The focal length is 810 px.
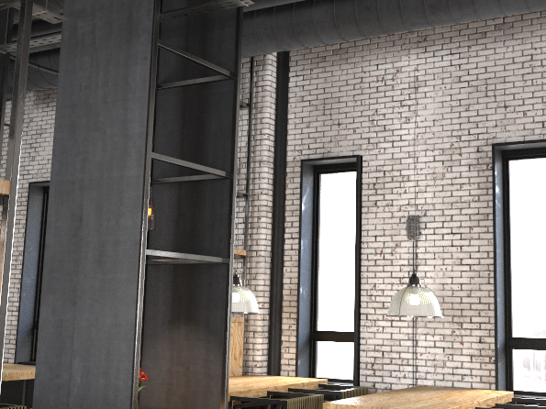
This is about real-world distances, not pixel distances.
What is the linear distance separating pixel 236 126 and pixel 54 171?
52.4 inches

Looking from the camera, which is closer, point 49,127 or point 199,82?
point 199,82

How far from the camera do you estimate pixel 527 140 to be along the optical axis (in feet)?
27.9

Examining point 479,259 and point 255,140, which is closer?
point 479,259

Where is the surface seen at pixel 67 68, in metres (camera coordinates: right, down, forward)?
(-1.42, -0.95, 5.70)

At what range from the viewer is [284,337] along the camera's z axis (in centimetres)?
990

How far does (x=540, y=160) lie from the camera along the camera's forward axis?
8768 mm

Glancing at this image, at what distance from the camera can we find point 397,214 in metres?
9.28

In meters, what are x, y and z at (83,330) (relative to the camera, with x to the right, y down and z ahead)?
(-1.20, 0.80, 5.30)

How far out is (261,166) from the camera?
32.9 ft

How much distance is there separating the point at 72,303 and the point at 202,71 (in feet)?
6.79

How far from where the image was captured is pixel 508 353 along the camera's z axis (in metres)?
8.64

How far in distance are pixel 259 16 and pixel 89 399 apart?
4.76 meters

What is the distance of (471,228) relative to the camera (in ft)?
28.8

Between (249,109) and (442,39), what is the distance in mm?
2498

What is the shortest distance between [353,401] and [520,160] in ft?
11.6

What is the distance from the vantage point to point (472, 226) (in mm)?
8793

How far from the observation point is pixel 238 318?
9603 millimetres

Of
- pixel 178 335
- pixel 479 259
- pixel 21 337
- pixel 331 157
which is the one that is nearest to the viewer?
pixel 178 335

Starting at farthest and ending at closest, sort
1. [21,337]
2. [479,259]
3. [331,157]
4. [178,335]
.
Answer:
[21,337] → [331,157] → [479,259] → [178,335]

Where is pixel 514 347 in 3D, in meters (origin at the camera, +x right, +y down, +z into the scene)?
(2.59, 1.53, 8.64)

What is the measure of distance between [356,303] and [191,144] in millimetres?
3787

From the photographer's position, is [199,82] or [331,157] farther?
[331,157]
